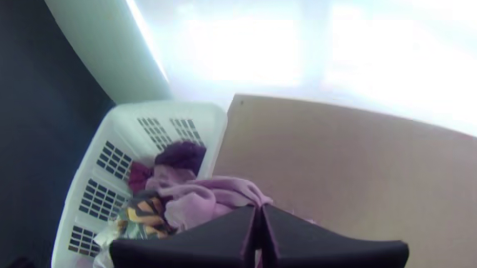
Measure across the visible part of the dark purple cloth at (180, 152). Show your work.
Physical size ≈ 7.4 cm
Edges: (177, 168), (183, 141)
Size in the image = √((183 - 177)² + (168 - 141)²) = 28 px
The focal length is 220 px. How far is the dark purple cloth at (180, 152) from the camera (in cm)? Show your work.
Distance = focal length × physical size / size in the image = 220 × 7.4 / 28 = 58.1 cm
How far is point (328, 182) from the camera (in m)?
0.35
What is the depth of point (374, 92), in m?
0.62
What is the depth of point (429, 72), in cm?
47.1
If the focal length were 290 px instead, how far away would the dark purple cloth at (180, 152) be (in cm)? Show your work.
Distance = focal length × physical size / size in the image = 290 × 7.4 / 28 = 76.6 cm
